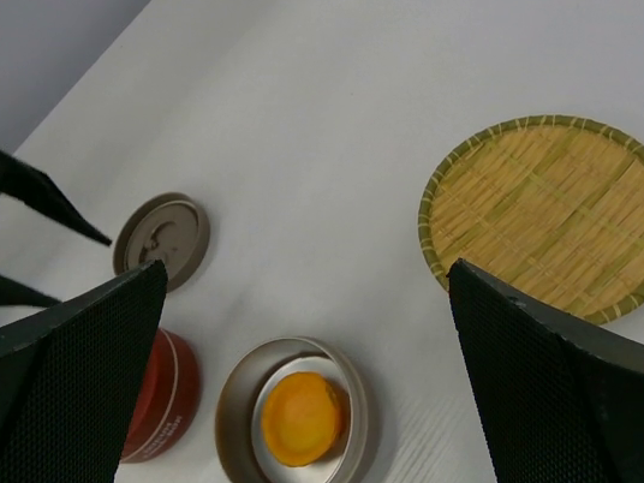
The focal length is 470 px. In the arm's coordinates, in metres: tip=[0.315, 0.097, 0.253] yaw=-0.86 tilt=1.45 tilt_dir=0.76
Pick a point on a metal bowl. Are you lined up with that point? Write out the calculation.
Metal bowl: at (250, 465)
Going straight down, the gripper lands at: (435, 397)
Gap right in the image ≈ -0.140 m
Gap up in the image ≈ -0.040 m
Image right, in the arm's axes = (cos(yaw), sin(yaw)) = (cos(-0.86), sin(-0.86)) = (0.652, -0.758)
Image up, in the arm's axes = (-sin(yaw), cos(yaw)) = (0.758, 0.652)
Move = gap right × image right + gap up × image up = -0.140 × (0.652, -0.758) + (-0.040) × (0.758, 0.652) = (-0.122, 0.080) m
New position = tip + move = (0.315, 0.097) + (-0.122, 0.080) = (0.193, 0.177) m
Distance to move = √((-0.122)² + 0.080²) = 0.146 m
Lined up (within 0.02 m)? 0.146 ≥ 0.02, so no
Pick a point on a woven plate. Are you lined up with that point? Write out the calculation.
Woven plate: at (554, 203)
Going straight down, the gripper lands at: (435, 397)
Gap right in the image ≈ 0.112 m
Gap up in the image ≈ 0.130 m
Image right, in the arm's axes = (cos(yaw), sin(yaw)) = (cos(-0.86), sin(-0.86)) = (0.652, -0.758)
Image up, in the arm's axes = (-sin(yaw), cos(yaw)) = (0.758, 0.652)
Move = gap right × image right + gap up × image up = 0.112 × (0.652, -0.758) + 0.130 × (0.758, 0.652) = (0.172, 0.000) m
New position = tip + move = (0.315, 0.097) + (0.172, 0.000) = (0.487, 0.097) m
Distance to move = √(0.172² + 0.000²) = 0.172 m
Lined up (within 0.02 m)? 0.172 ≥ 0.02, so no
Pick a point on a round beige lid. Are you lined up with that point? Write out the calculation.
Round beige lid: at (167, 230)
Going straight down, the gripper lands at: (435, 397)
Gap right in the image ≈ -0.268 m
Gap up in the image ≈ 0.194 m
Image right, in the arm's axes = (cos(yaw), sin(yaw)) = (cos(-0.86), sin(-0.86)) = (0.652, -0.758)
Image up, in the arm's axes = (-sin(yaw), cos(yaw)) = (0.758, 0.652)
Move = gap right × image right + gap up × image up = -0.268 × (0.652, -0.758) + 0.194 × (0.758, 0.652) = (-0.028, 0.330) m
New position = tip + move = (0.315, 0.097) + (-0.028, 0.330) = (0.287, 0.427) m
Distance to move = √((-0.028)² + 0.330²) = 0.331 m
Lined up (within 0.02 m)? 0.331 ≥ 0.02, so no
